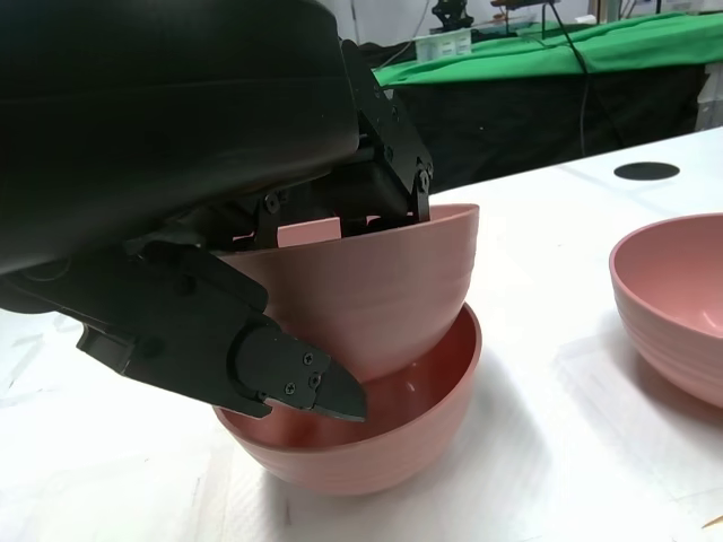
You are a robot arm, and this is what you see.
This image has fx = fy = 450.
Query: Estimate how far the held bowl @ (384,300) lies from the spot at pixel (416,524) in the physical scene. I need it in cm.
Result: About 11.0 cm
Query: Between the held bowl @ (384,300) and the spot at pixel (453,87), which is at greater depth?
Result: The spot at pixel (453,87)
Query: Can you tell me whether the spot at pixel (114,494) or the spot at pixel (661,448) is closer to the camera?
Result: The spot at pixel (661,448)
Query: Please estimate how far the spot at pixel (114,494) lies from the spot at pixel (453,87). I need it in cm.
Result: About 76.1 cm
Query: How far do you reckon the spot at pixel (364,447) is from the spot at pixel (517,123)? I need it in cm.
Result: About 79.7 cm
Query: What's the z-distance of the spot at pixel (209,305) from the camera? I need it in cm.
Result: About 9.2 cm
